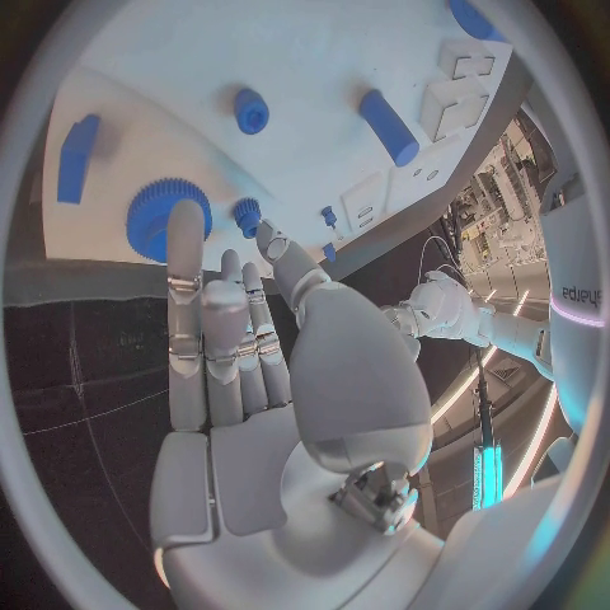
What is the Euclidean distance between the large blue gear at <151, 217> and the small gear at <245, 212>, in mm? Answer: I get 69 millimetres.
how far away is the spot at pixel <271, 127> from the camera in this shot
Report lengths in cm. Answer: That's 7.2 centimetres.
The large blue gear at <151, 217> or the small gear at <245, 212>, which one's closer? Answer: The large blue gear sits closer.
